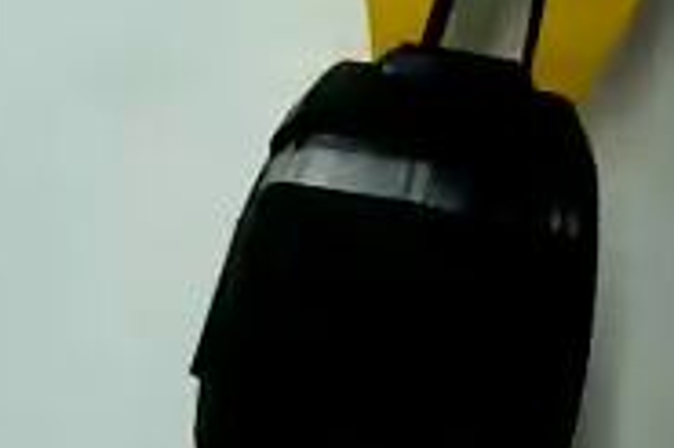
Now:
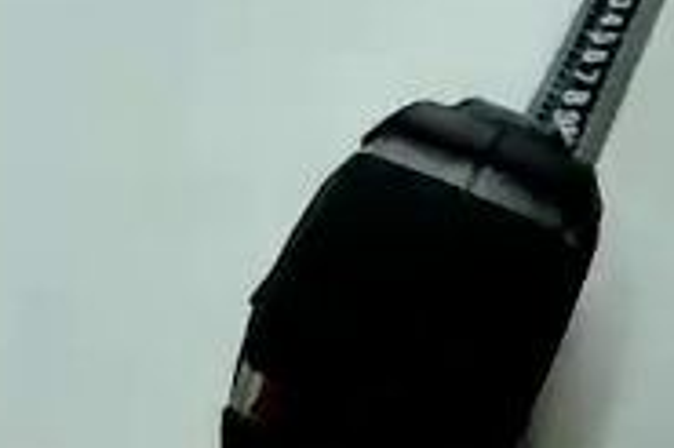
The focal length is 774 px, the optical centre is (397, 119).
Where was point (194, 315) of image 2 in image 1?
[132, 340]
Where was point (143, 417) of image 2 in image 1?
out of view
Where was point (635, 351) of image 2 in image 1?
[613, 277]
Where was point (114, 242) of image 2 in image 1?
[27, 277]
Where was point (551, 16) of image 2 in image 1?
out of view
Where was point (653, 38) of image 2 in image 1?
out of view
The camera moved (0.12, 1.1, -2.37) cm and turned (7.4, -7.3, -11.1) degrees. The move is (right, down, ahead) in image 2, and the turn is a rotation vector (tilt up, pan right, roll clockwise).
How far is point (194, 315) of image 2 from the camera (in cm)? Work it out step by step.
Same point in image 1: (132, 340)
Lens distortion: too large to triangulate
Depth by eye ≈ 18.6 cm
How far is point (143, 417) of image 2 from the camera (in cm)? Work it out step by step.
Same point in image 1: out of view, so can't triangulate
Depth by eye ≈ 16.7 cm
